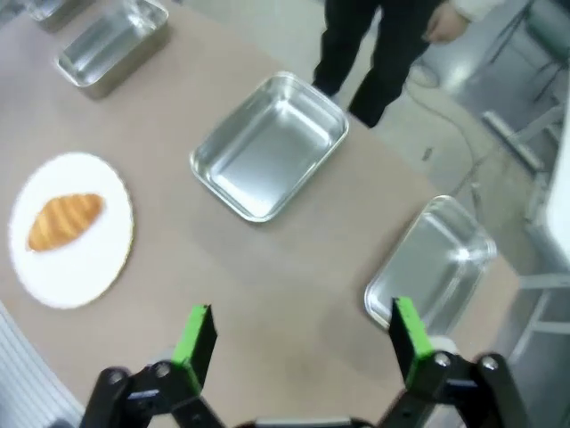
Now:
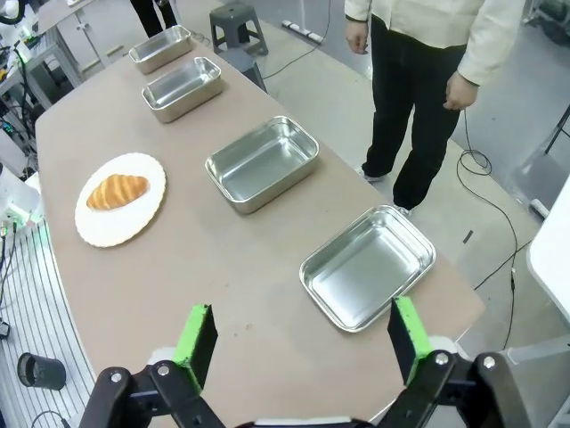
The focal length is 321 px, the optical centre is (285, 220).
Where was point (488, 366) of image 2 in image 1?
on the gripper
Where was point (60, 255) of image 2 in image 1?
[18, 326]
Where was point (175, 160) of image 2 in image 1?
[130, 155]
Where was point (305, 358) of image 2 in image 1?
[376, 381]
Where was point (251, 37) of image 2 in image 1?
out of view
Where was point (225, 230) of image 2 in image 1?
[238, 250]
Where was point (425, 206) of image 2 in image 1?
[381, 125]
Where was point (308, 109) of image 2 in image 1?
[234, 30]
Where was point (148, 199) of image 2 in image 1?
[110, 224]
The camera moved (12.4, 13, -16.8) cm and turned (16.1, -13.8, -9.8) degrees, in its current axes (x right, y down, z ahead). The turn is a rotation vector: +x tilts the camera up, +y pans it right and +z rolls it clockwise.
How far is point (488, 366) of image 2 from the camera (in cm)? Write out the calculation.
In image 1: it moves with the camera, so can't triangulate
Estimated depth ≈ 8.1 cm
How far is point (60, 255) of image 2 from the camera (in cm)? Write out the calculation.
In image 1: (18, 326)
Lens distortion: too large to triangulate
Estimated depth ≈ 56.4 cm
